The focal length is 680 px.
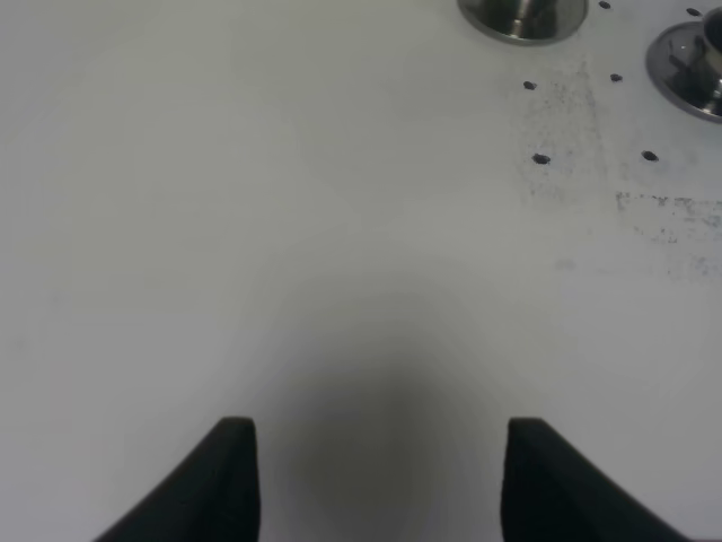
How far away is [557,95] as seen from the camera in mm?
456

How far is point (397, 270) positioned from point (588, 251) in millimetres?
109

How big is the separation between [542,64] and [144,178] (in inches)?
10.81

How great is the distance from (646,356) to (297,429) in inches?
7.06

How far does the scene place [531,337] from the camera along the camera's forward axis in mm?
349

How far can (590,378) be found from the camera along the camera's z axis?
1.109 ft

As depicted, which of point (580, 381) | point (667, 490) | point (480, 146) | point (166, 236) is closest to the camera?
point (667, 490)

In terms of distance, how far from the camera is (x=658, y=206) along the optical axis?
40.7cm

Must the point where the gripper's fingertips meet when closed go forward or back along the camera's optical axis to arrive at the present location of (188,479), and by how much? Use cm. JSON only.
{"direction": "back", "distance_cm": 2.8}

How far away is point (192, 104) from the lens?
0.42 m

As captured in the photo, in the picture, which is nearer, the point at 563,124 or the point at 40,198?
the point at 40,198

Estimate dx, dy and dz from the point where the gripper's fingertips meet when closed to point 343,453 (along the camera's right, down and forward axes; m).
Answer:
(-0.014, 0.050, 0.184)

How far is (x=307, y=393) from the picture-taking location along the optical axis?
32.2 cm

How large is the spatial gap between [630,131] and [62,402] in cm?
36.4

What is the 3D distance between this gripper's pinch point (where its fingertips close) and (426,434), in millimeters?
198

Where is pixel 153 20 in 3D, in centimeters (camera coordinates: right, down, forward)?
(-14.5, -17.2, 46.8)

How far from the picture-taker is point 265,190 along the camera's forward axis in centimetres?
39.0

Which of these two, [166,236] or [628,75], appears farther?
[628,75]

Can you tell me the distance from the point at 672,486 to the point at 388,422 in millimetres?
131

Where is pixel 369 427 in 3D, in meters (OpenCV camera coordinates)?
(0.001, 0.070, 0.315)

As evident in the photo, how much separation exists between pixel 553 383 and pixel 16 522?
0.24 metres

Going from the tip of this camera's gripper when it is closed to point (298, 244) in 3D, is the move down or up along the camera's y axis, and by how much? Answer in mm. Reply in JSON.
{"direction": "up", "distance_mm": 47}

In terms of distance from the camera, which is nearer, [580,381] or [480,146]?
[580,381]

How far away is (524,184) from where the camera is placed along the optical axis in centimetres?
40.8

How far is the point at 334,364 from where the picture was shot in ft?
1.09

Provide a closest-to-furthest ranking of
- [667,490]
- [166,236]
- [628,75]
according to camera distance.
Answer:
[667,490] < [166,236] < [628,75]

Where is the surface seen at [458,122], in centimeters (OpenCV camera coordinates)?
(5.8, -9.7, 43.5)
